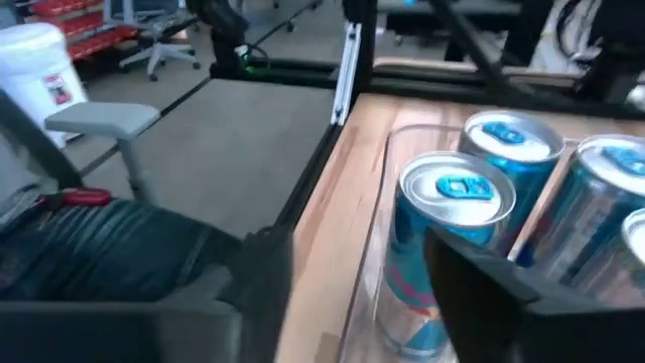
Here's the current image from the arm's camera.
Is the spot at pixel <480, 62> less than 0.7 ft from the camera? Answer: No.
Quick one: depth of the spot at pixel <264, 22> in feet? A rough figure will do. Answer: 11 ft.
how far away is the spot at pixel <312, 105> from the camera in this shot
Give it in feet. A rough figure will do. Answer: 7 ft.
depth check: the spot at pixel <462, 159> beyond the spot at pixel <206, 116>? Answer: No.
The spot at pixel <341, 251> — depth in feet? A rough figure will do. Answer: 1 ft.
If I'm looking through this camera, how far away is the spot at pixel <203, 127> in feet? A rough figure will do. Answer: 6 ft.
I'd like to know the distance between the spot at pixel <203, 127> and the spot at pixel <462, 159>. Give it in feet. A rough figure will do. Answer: 6 ft.
